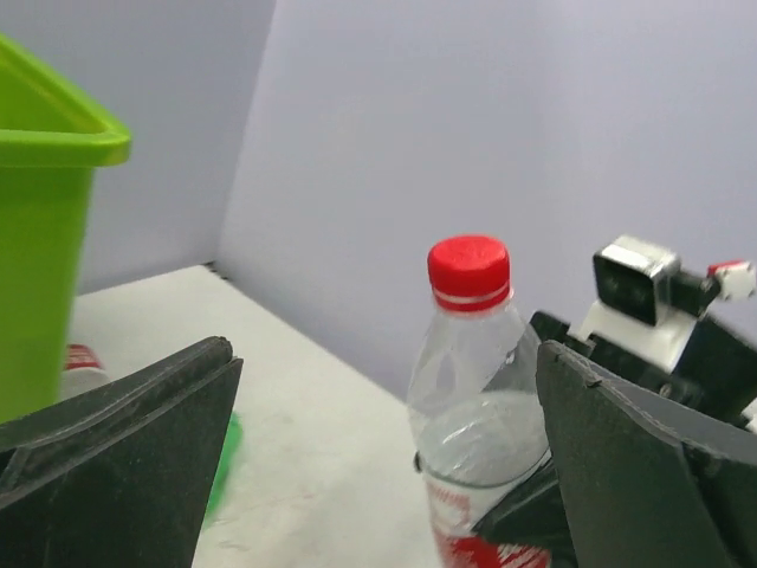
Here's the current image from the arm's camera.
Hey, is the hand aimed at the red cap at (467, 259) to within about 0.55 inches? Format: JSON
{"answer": false}
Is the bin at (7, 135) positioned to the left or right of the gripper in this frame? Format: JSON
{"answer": "left"}
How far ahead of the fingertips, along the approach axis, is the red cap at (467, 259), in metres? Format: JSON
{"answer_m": 0.048}
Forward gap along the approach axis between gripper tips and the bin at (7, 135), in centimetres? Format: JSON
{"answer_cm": 18.6}
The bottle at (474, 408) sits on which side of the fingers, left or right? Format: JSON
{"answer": "right"}
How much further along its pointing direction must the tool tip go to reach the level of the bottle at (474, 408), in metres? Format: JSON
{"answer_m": 0.019}
